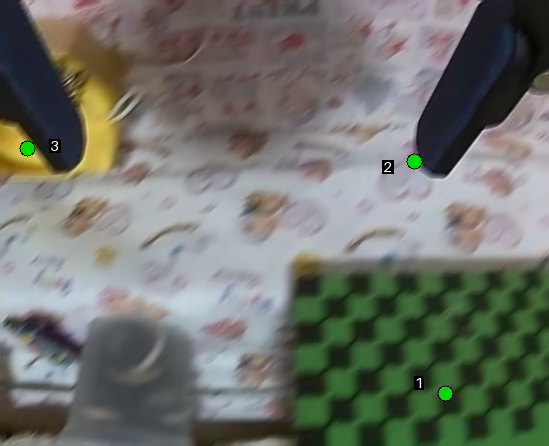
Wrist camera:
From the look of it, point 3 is 28.4 centimeters from the camera.
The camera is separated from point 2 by 29.3 centimeters.
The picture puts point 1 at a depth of 18.1 centimeters.
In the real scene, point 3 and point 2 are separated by 28.4 centimeters, point to point.
